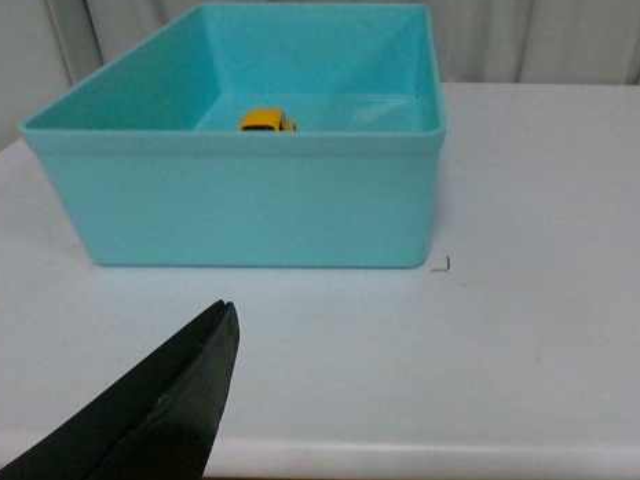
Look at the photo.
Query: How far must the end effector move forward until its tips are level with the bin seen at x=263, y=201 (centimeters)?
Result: 21.3cm.
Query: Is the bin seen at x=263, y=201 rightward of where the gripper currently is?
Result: No.
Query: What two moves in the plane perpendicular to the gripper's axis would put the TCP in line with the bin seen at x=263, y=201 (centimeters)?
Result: Left by 9.3cm and down by 10.7cm.
